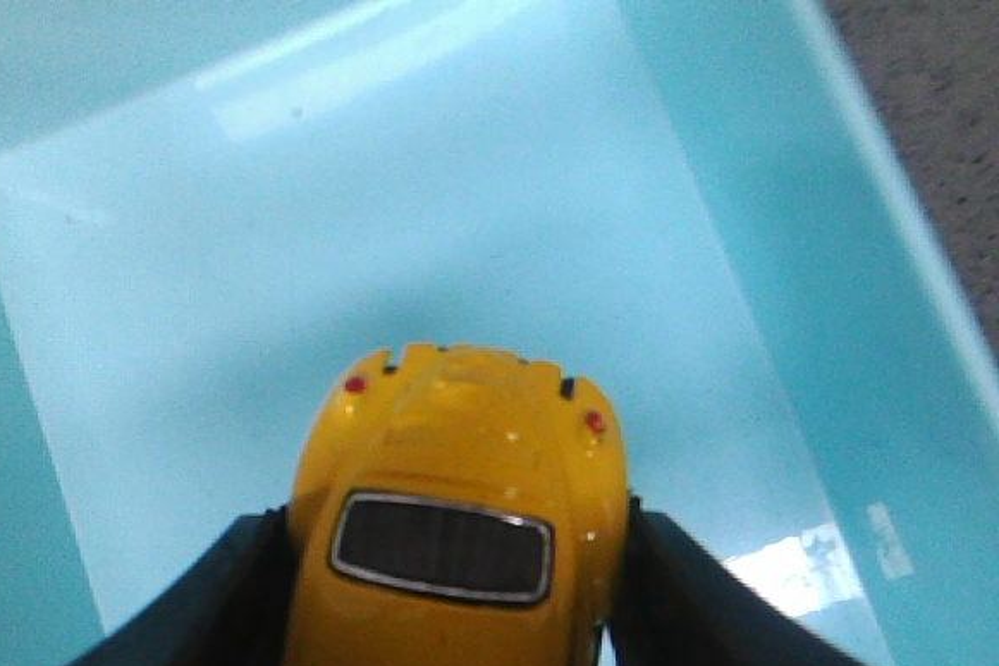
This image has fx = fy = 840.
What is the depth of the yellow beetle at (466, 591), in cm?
10.8
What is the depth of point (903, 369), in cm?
17.2
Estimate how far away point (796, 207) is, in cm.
19.0
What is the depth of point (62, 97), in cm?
26.1
